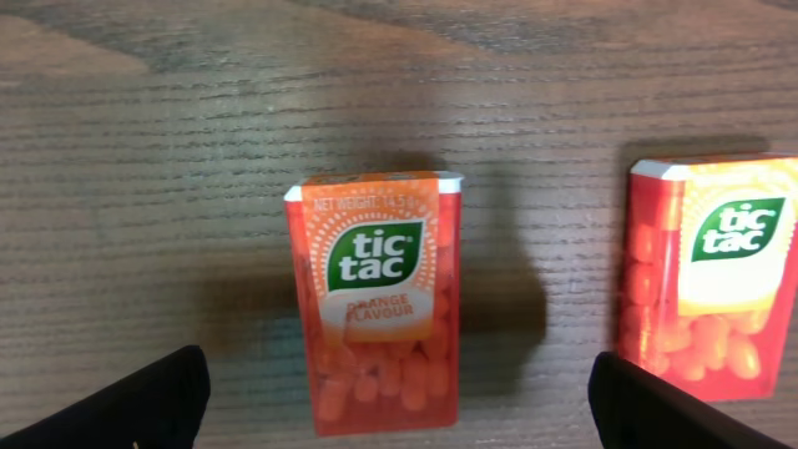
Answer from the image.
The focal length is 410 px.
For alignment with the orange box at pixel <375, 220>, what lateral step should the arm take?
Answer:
left 0.004 m
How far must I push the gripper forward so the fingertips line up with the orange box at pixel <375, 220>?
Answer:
0.007 m
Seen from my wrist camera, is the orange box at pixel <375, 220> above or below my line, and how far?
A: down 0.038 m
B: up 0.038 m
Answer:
B: up 0.038 m
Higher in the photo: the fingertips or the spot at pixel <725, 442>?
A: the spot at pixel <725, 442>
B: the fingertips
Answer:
B: the fingertips
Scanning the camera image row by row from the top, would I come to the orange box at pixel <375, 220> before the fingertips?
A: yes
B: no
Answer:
A: yes
